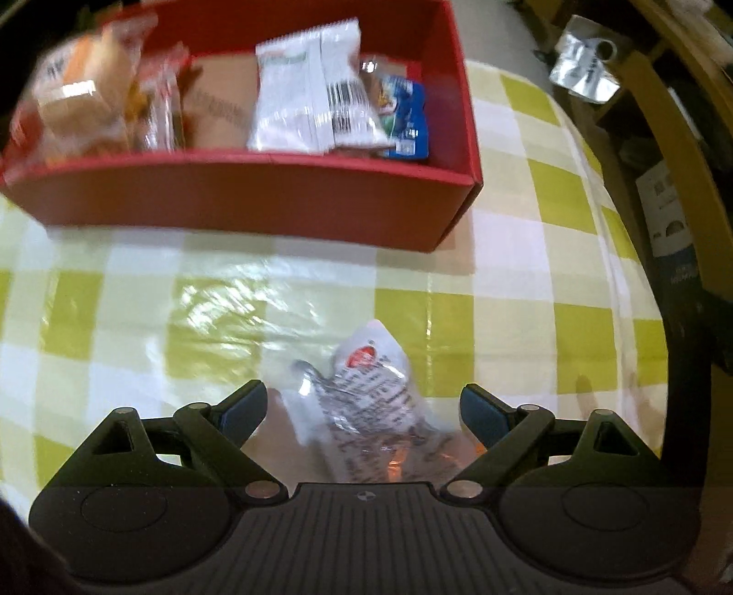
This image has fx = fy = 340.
Q1. At what distance from the camera does pixel (296, 390) appear? No need to be exact. Answer in a sentence.
A1. The depth is 16 cm.

Q2. Is pixel (281, 273) farther from the camera than pixel (616, 181), or is it the other way around? Answer in a sentence.
A2. It's pixel (616, 181).

Q3. If I'm looking through this camera, how far away is pixel (310, 250)? No need to be exact. Answer in a sentence.
A3. The camera is 18 cm from pixel (310, 250).

Q4. Distance of pixel (248, 355) from the lens? No need to be exact. Tell me briefly.
A4. Somewhere near 16 cm.

Q5. Is pixel (169, 269) or is pixel (504, 483) the farther one from the camera? Answer in a sentence.
A5. Pixel (169, 269) sits farther back.

